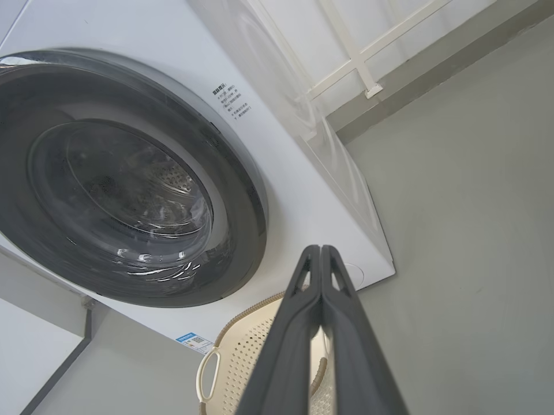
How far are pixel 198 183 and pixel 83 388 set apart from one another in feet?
4.526

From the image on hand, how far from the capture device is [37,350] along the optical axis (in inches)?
59.63

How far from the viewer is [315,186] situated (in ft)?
1.450

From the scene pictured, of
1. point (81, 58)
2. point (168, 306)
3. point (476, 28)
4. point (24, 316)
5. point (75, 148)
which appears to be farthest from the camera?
point (24, 316)

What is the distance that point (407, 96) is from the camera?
103.1cm

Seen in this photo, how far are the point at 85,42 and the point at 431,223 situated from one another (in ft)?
2.178

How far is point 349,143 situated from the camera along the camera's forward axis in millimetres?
1146

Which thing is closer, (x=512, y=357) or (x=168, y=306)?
(x=512, y=357)

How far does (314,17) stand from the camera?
96.0 centimetres

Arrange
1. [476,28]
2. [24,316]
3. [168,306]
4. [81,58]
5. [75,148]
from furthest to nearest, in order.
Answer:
[24,316], [476,28], [168,306], [75,148], [81,58]

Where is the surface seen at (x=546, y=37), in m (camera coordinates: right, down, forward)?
(0.838, -0.535, 0.748)

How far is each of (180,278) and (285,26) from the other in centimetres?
91.1

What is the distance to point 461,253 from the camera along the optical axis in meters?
0.494

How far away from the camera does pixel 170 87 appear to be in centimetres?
35.7

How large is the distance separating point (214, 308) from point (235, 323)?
6.1cm

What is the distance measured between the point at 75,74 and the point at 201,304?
0.426 meters

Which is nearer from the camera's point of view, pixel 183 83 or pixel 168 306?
pixel 183 83

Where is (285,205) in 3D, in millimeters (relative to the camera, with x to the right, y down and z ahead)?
(16, -2, 468)

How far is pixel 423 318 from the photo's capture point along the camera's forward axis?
1.526 ft

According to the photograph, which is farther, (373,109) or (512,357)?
(373,109)

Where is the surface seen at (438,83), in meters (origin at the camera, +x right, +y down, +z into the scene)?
(0.611, -0.469, 0.989)

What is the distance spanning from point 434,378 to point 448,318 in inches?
3.83

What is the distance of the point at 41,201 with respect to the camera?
50.8cm
